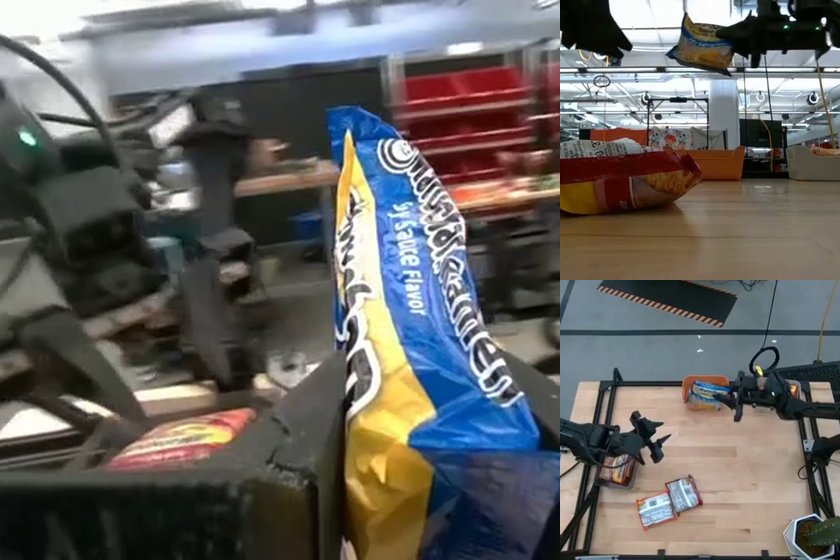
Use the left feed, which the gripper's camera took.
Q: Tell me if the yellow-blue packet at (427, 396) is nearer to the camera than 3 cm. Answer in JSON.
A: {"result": false}
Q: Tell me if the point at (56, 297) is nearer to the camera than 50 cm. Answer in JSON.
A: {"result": true}
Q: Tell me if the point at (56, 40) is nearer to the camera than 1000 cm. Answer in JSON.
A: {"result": true}
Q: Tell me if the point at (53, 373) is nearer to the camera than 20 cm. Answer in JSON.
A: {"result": false}
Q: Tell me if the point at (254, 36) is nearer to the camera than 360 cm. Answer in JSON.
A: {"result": false}
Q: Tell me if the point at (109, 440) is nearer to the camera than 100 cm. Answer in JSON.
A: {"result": true}
